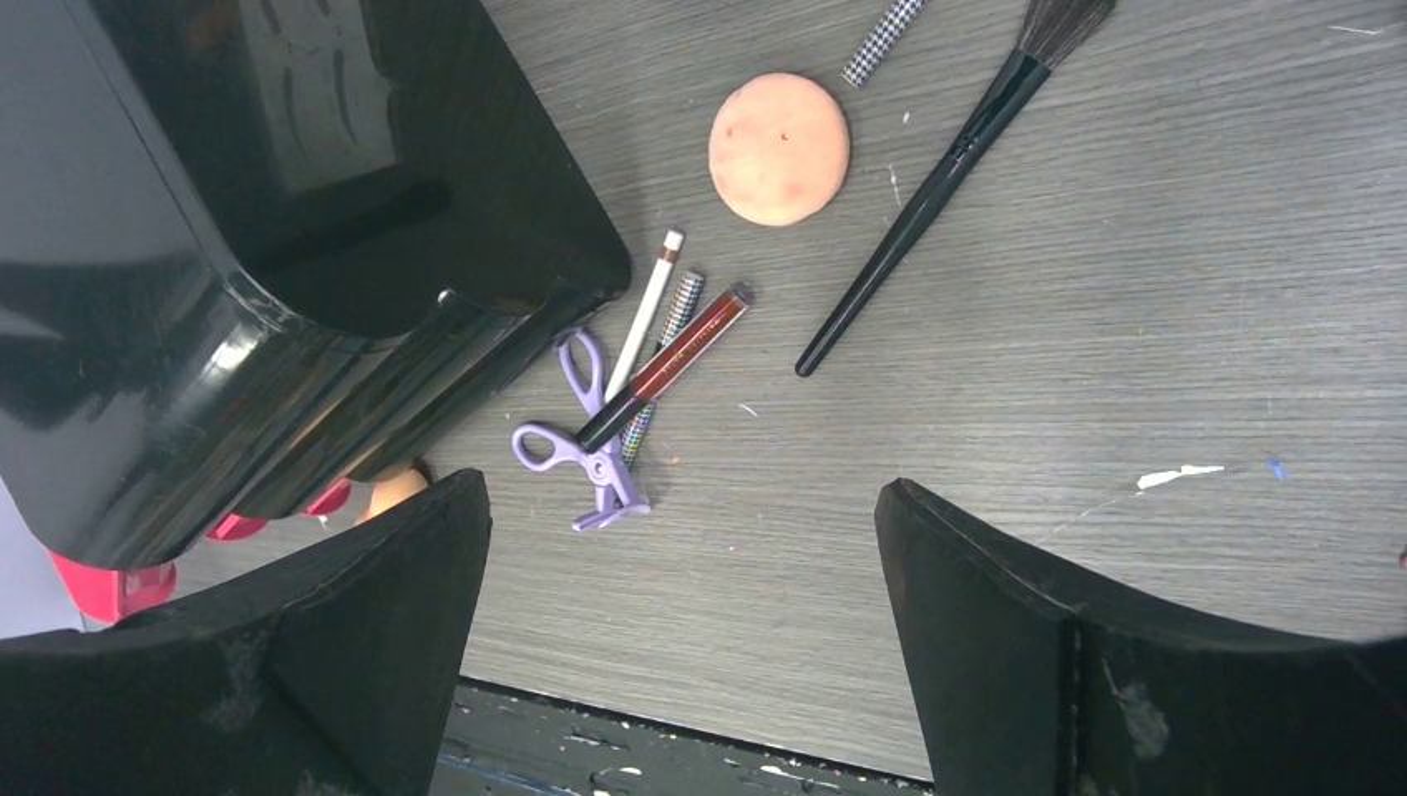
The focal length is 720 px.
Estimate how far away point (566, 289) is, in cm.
28.2
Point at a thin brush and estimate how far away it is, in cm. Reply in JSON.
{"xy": [1042, 40], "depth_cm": 24.0}
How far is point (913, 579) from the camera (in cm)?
12.5
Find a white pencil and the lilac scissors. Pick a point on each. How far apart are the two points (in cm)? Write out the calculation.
White pencil: at (657, 286), depth ≈ 32.9 cm
Lilac scissors: at (618, 498), depth ≈ 35.9 cm
Gap across the image ≈ 10.3 cm
Depth gap = 35.9 - 32.9 = 3.0 cm
Distance = sqrt(gap across the image^2 + depth gap^2) = sqrt(10.3^2 + 3.0^2) = 10.7 cm
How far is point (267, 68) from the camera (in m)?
0.196
